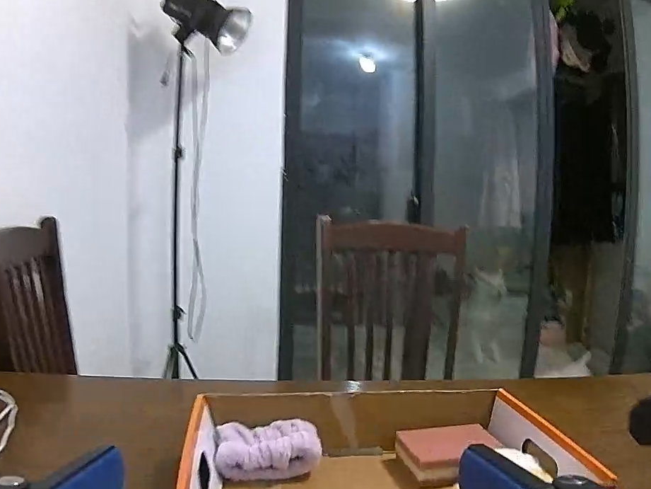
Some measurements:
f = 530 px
### Placing cropped thumbnails of the lilac fuzzy headband and the reddish block-shaped sponge side by side in their original left-to-right order, which would be at the right end, the lilac fuzzy headband or the reddish block-shaped sponge?
The reddish block-shaped sponge

### If the reddish block-shaped sponge and the lilac fuzzy headband were packed in a box in reverse order from how the photo shows them, which side would the lilac fuzzy headband be on, left or right?
Right

### In a per-half count of items, which half's total, right or left, does the open cardboard box at [191, 470] not add to?
Right

